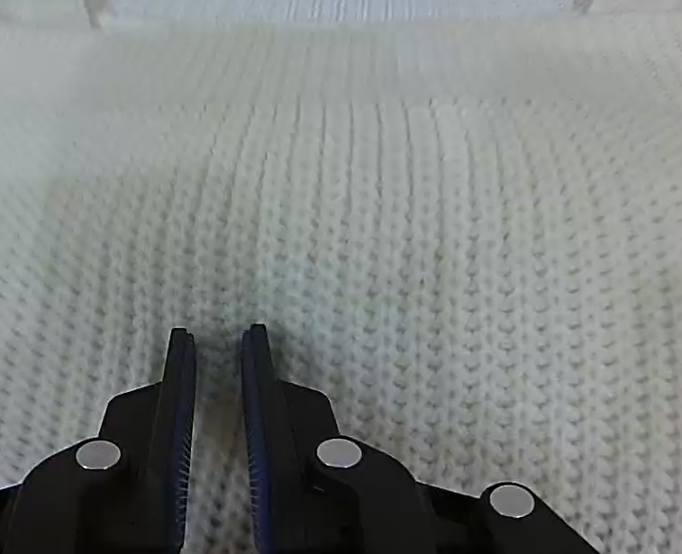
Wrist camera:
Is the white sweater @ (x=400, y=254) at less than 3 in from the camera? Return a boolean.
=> False
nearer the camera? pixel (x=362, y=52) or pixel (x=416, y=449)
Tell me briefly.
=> Pixel (x=416, y=449), I think.
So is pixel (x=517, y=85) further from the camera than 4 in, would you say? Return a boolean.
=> True
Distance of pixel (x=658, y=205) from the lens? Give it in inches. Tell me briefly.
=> The depth is 5.0 in.
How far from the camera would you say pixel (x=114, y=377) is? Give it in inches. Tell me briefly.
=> Roughly 4.8 in.
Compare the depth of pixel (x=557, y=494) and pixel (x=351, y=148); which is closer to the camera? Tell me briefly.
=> Pixel (x=557, y=494), I think.
